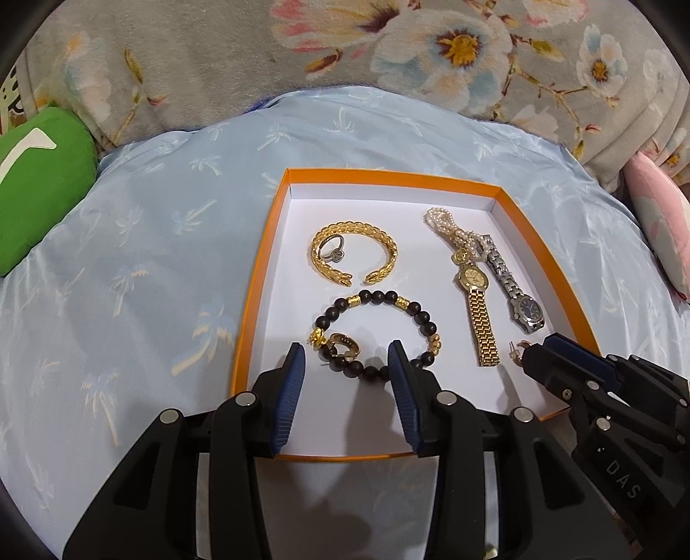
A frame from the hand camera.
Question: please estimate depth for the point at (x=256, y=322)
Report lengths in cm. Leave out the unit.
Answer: 13.4

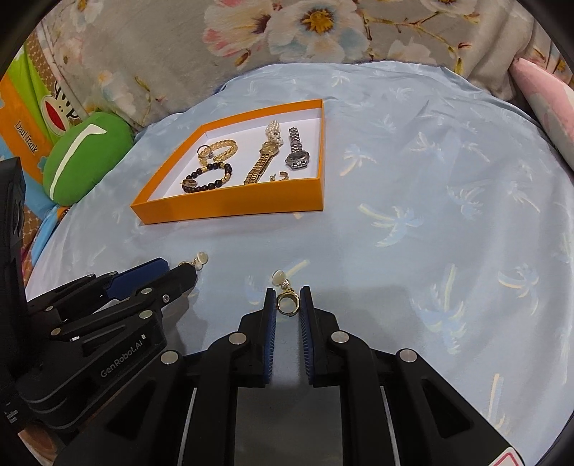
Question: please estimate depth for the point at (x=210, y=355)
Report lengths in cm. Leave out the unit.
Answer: 6.7

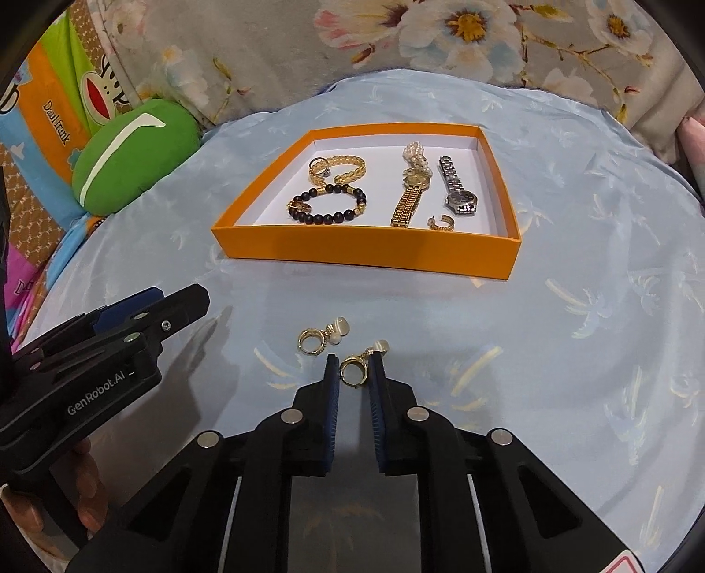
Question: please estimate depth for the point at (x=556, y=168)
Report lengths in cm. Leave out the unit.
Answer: 22.3

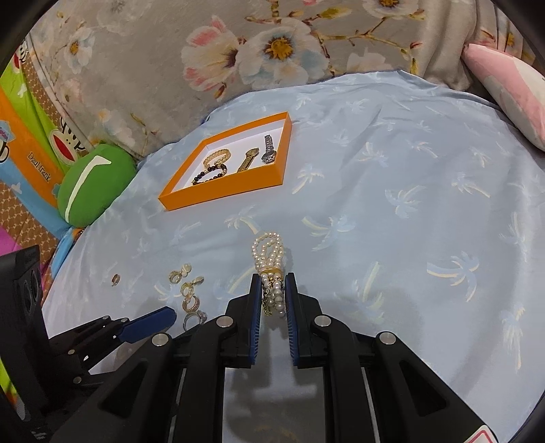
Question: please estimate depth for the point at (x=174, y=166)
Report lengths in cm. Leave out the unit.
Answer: 45.8

